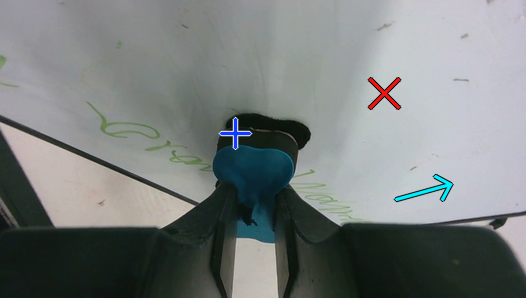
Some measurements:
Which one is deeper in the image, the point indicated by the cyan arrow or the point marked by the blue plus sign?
The point indicated by the cyan arrow is further away.
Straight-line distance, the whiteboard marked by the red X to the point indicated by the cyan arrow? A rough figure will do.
Somewhere around 92 mm.
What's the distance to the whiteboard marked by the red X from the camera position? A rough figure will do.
About 102 mm.
